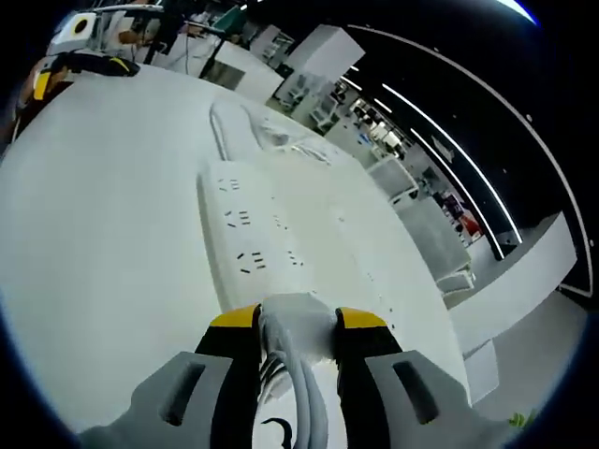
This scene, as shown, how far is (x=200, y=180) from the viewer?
221mm

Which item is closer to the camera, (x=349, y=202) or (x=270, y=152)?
(x=270, y=152)

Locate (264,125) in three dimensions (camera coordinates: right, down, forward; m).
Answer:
(-0.074, -0.215, 0.392)

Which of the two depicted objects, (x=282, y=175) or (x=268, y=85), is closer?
(x=282, y=175)

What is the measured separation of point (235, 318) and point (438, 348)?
1.949 ft

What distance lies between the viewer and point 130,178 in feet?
0.496

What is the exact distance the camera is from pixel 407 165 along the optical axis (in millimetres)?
4629

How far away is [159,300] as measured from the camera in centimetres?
11.8

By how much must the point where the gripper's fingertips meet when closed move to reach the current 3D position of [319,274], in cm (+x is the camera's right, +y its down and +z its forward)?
(1.7, 1.2, 12.9)

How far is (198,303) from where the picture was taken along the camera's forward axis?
14.0 centimetres

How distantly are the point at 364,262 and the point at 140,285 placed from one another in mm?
349

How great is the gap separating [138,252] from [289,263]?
0.142 metres

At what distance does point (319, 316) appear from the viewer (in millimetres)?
95

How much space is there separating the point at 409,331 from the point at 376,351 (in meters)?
0.363

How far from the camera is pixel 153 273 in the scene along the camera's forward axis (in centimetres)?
12.6

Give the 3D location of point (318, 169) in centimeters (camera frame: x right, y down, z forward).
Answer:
(5.2, -13.8, 49.1)

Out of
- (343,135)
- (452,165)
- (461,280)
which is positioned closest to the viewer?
(461,280)

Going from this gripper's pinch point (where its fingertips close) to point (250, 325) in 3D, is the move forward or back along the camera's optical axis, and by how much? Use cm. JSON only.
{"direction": "back", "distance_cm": 4.3}

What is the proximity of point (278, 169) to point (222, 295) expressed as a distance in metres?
0.260

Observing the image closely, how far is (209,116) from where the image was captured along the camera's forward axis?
32.7 cm

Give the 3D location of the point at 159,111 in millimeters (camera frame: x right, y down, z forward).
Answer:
(-238, -192, 236)

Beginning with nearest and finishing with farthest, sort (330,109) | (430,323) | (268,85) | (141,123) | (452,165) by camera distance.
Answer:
(141,123), (430,323), (268,85), (330,109), (452,165)

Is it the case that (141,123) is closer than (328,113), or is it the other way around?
(141,123)

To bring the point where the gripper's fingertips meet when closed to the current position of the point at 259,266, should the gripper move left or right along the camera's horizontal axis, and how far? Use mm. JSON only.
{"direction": "left", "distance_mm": 45}

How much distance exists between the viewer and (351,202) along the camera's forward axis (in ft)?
1.644

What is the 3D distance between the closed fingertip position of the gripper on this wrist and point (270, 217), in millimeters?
114

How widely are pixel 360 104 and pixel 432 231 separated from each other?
4830 millimetres
